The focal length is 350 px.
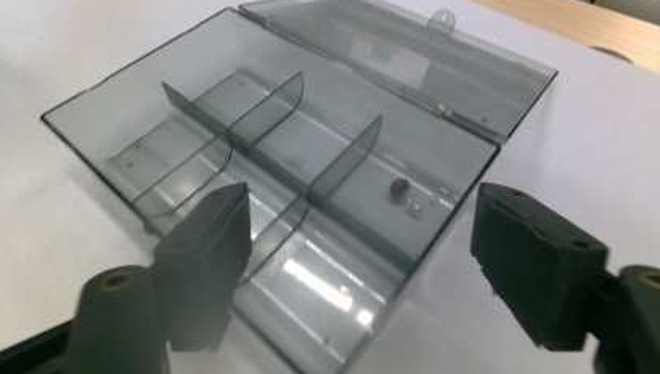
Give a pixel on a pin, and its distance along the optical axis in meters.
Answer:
[399,188], 0.191 meters

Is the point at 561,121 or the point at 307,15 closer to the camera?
the point at 561,121

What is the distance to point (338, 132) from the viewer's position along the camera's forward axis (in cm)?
21.4

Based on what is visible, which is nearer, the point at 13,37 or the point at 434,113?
the point at 434,113

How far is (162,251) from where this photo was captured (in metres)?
0.069

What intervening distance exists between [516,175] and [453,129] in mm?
60

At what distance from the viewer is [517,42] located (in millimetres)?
262

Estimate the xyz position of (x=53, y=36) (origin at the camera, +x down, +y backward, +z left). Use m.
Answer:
(-0.121, -0.279, 0.222)

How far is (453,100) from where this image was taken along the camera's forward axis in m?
0.230

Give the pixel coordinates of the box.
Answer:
(256, 138)

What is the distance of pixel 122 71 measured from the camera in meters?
0.185

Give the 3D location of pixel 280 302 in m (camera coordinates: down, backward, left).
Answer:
(0.053, -0.162, 0.023)

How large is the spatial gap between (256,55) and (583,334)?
9.21 inches

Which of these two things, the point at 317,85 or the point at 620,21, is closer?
the point at 317,85

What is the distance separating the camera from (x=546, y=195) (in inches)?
7.48

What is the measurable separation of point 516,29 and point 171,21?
0.277 m

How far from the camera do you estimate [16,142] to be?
22.0 cm

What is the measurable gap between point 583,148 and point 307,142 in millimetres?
165

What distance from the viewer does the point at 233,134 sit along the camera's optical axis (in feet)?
0.607
